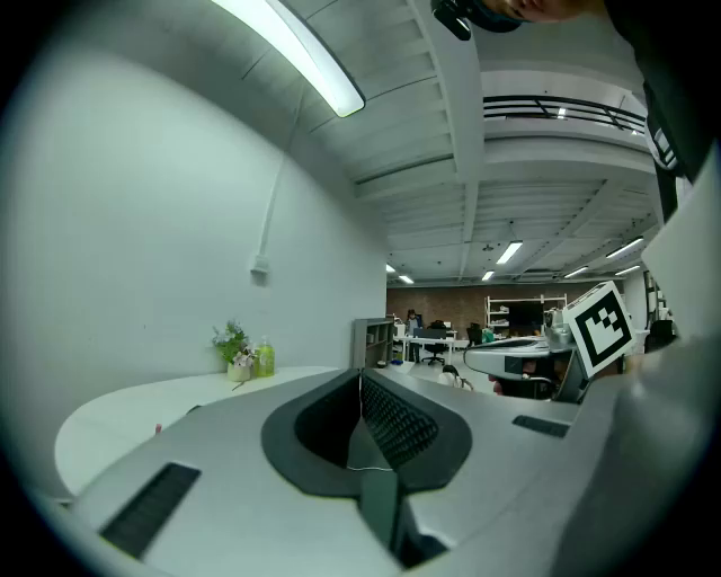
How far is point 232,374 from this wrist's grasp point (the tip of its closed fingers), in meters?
0.87

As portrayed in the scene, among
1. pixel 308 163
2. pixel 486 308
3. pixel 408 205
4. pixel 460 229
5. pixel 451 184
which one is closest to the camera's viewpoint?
pixel 308 163

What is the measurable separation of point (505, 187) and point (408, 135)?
1.51 metres

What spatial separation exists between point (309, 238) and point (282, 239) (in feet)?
0.81

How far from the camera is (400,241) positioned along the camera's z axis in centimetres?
335.6

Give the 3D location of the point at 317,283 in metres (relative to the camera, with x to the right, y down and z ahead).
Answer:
(-0.334, -0.008, 1.321)

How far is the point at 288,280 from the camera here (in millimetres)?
1094

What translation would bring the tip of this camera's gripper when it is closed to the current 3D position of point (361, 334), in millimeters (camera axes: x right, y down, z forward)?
(7, 440, 1544)

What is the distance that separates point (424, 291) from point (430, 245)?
6.694 feet

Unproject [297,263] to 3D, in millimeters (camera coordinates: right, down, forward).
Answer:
(-436, -151, 1165)

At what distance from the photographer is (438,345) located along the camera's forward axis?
3929 mm

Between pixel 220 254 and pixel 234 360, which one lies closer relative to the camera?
pixel 234 360

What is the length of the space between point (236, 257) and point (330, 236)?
33.48 inches

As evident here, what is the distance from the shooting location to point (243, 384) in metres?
0.62

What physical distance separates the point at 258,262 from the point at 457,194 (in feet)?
7.84

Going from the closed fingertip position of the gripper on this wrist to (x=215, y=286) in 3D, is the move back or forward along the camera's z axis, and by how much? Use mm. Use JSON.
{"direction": "forward", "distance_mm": 585}

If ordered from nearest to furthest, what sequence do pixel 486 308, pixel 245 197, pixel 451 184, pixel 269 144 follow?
pixel 245 197 → pixel 269 144 → pixel 451 184 → pixel 486 308

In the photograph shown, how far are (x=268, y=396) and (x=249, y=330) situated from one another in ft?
3.22

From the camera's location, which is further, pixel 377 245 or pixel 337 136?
pixel 377 245

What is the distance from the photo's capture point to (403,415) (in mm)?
66

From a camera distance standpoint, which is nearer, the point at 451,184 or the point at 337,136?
the point at 337,136

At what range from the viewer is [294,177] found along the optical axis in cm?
112.0

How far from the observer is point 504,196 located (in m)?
1.79

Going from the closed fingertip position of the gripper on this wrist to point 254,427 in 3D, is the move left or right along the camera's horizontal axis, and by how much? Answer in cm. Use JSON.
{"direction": "left", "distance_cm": 4.6}

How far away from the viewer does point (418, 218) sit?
2.54 m

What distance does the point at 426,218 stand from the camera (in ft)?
8.29

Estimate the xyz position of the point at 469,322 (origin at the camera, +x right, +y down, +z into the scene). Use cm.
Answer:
(335.4, 117.8, 463.8)
